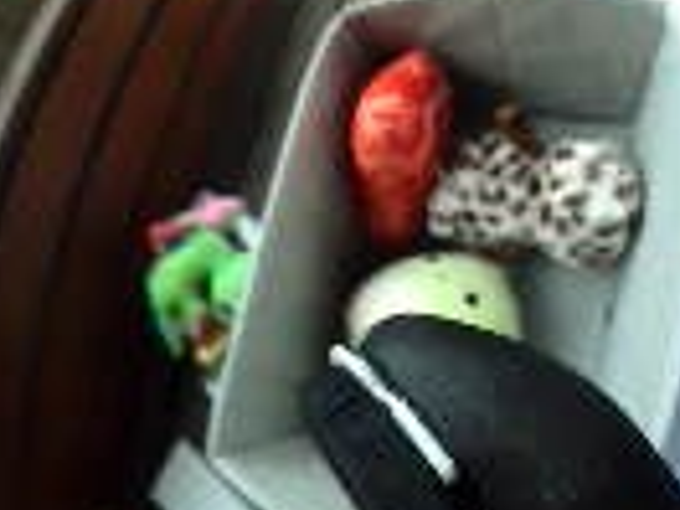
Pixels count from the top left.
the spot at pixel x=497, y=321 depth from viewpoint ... 0.264 m.
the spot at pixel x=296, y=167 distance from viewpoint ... 0.269 m.
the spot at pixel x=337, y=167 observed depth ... 0.299 m.
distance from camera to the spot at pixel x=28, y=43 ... 0.678 m.
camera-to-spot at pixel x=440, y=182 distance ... 0.295 m.
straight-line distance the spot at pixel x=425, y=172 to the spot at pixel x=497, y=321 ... 0.114 m.
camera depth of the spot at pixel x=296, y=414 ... 0.309 m.
